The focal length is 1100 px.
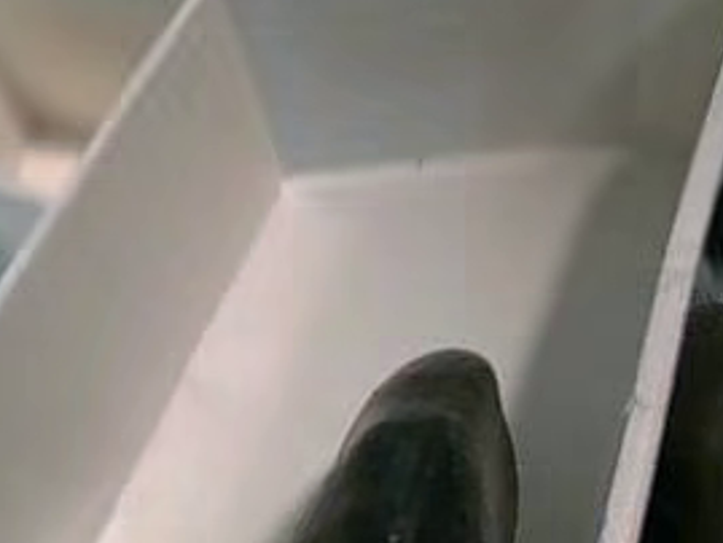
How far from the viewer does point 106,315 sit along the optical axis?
115mm

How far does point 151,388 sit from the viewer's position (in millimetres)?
123

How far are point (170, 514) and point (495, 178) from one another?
0.06 metres

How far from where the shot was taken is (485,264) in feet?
0.41

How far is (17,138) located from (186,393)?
0.167 feet

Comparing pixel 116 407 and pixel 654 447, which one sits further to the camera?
pixel 116 407

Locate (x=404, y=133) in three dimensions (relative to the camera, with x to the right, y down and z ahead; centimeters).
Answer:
(0.6, -1.7, 13.6)

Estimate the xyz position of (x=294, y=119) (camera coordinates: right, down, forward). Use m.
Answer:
(-0.008, -0.019, 0.137)

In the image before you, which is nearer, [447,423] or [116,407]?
[447,423]

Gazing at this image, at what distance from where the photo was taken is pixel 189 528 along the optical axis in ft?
0.39

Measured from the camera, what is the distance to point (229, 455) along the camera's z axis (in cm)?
12.2

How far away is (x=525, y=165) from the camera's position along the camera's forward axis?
0.438 feet

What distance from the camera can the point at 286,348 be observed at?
0.421ft

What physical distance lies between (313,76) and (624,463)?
0.07 meters

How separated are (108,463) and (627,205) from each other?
6.4cm

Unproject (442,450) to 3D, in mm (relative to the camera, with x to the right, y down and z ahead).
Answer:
(6, 12, 72)

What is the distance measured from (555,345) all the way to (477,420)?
40 millimetres

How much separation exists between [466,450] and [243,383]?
0.188 ft

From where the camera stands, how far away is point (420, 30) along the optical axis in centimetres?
12.3

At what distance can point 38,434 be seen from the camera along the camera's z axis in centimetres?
10.8

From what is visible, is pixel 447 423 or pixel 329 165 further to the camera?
pixel 329 165
